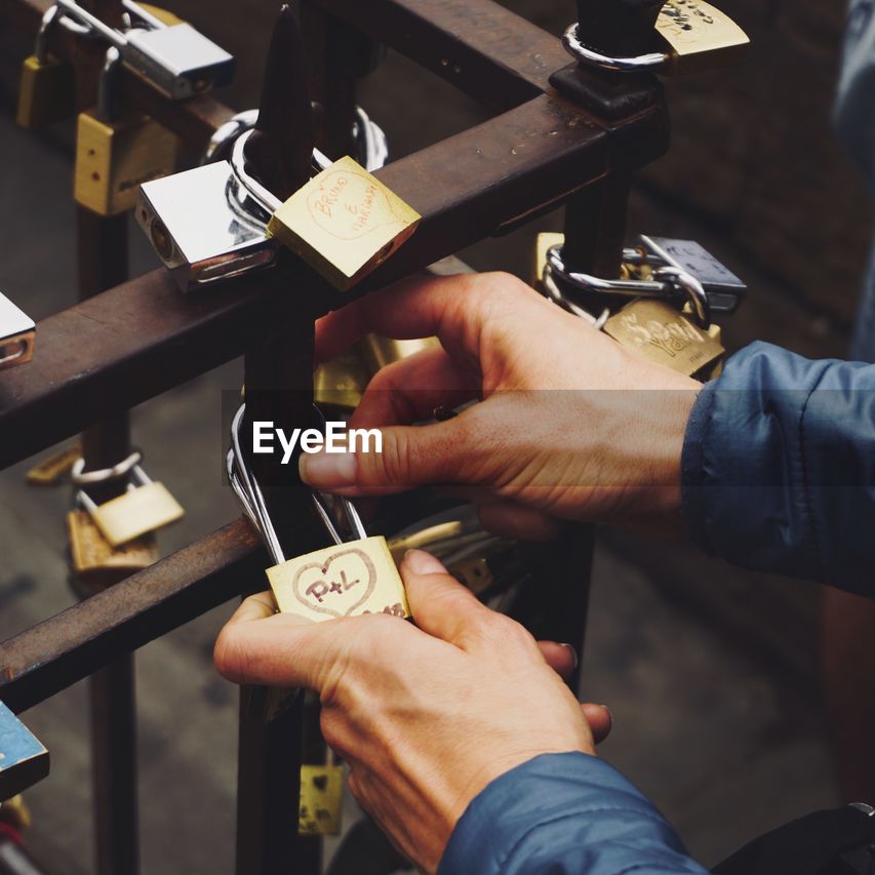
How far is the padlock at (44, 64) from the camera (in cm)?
101.8
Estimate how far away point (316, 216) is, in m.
0.816
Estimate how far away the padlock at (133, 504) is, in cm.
104.0
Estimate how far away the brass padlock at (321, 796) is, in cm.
99.8
